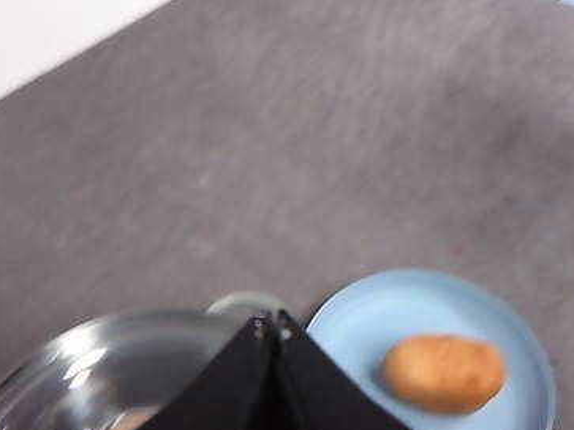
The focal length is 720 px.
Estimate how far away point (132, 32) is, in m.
0.953
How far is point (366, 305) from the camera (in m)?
0.636
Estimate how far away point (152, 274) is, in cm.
68.0
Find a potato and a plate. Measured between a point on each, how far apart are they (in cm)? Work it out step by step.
Potato: pixel (443, 373), depth ≈ 53.9 cm
Plate: pixel (514, 427), depth ≈ 55.3 cm
Offset across the image ≈ 7.3 cm
Depth offset = 55.3 − 53.9 = 1.4 cm
Distance = √(offset across the image² + depth offset²) = √(7.3² + 1.4²) = 7.4 cm
